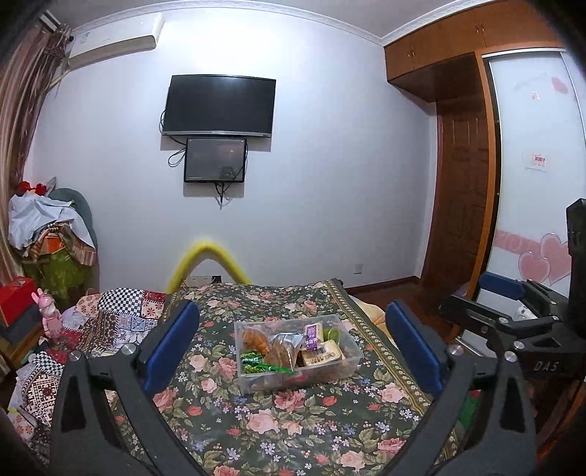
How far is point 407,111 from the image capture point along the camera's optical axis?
173.1 cm

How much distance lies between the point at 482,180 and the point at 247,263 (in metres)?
2.085

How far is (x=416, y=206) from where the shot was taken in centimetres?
202.1

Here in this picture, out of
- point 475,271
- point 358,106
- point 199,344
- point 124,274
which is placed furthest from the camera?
point 358,106

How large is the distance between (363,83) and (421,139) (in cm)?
83.8

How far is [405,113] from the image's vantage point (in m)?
1.728

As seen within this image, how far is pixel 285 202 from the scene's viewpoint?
5.192 ft

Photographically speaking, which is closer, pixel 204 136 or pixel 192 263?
pixel 204 136

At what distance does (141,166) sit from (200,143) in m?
0.444

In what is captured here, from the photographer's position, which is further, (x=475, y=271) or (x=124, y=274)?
(x=124, y=274)

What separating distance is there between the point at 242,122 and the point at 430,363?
4.934 ft

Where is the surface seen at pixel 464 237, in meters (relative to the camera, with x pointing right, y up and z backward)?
(1.553, 0.006, -1.618)

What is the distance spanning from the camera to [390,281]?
7.057 ft

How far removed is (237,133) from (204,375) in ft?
4.354

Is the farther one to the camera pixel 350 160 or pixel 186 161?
pixel 350 160

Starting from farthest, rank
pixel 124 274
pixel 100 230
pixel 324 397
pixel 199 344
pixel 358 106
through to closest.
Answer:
pixel 358 106
pixel 124 274
pixel 100 230
pixel 199 344
pixel 324 397

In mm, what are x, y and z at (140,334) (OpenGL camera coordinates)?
(-625, -396, -713)

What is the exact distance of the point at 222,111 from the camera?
4.025ft

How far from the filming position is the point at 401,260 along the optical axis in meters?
2.134

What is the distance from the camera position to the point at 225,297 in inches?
28.74

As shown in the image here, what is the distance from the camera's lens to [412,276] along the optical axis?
224.9 centimetres

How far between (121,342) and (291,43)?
2.117 meters

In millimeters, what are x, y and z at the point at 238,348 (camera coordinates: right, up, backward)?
(-108, -221, -407)
